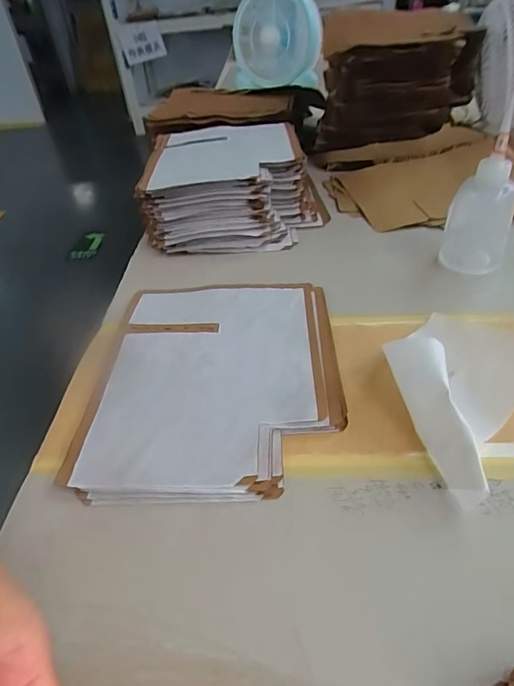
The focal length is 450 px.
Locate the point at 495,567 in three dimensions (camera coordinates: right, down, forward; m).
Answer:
(0.141, 0.132, 0.263)

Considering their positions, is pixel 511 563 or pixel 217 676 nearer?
pixel 217 676

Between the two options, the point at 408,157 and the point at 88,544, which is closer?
the point at 88,544

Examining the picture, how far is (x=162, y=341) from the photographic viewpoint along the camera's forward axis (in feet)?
1.403

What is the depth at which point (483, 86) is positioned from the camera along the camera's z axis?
2.392ft

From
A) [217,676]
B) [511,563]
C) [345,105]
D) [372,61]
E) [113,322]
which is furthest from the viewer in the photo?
[345,105]

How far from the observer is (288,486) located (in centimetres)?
31.3

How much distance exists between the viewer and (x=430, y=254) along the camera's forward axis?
52.6 centimetres

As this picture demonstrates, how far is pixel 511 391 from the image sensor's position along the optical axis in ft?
1.147

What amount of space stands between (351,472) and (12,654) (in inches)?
8.57

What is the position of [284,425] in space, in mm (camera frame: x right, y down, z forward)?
(22, 64, 347)

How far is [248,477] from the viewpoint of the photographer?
1.024ft

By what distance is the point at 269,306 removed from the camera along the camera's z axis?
1.521 ft

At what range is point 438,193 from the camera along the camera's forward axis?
0.729m

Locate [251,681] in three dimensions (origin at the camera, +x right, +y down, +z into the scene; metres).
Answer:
(-0.003, 0.174, 0.230)

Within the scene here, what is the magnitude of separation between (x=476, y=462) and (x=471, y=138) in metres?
0.630

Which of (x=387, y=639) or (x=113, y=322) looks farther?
(x=113, y=322)

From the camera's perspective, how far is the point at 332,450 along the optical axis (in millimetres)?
333

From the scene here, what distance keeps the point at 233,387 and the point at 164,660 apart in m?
0.194

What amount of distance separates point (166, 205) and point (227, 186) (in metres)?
0.078

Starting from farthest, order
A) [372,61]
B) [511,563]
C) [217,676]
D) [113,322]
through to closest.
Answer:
1. [372,61]
2. [113,322]
3. [511,563]
4. [217,676]

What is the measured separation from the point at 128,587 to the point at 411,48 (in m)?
0.709
